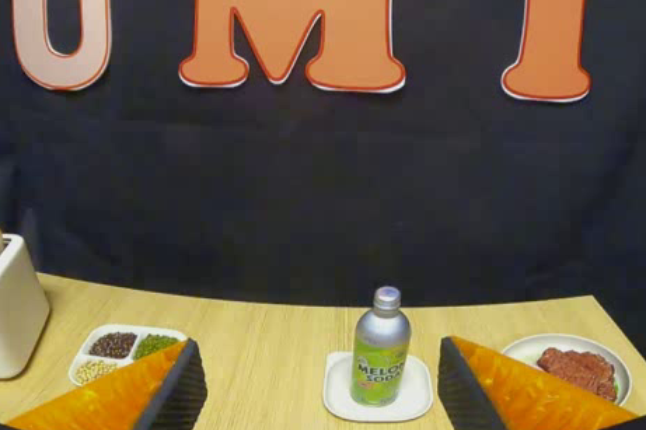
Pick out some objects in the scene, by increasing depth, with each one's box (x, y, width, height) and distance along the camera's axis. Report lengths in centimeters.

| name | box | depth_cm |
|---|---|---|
| green bottle | [350, 286, 61, 120] | 42.4 |
| red meat | [537, 347, 80, 55] | 43.9 |
| white divided dish | [322, 352, 112, 71] | 47.8 |

